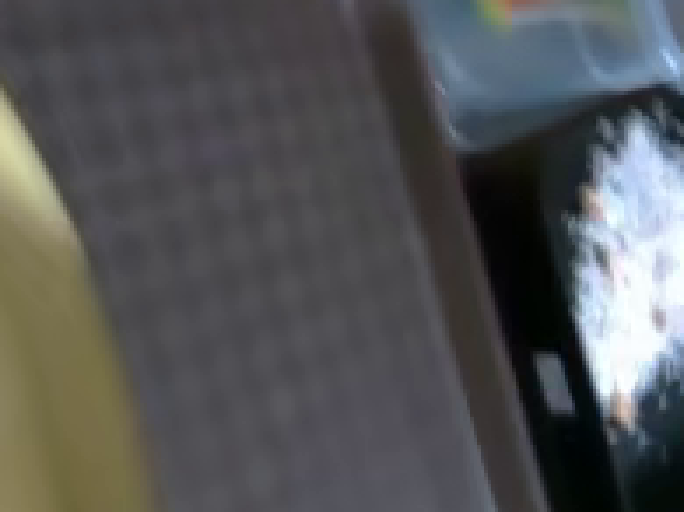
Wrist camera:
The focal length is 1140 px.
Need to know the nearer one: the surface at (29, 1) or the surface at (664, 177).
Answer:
the surface at (29, 1)
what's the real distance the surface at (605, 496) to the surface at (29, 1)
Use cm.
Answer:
approx. 28.6 cm
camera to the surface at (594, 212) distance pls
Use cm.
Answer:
approx. 54.0 cm
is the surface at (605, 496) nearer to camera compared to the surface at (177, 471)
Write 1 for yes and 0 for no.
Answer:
0
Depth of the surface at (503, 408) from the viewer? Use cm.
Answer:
approx. 45.4 cm
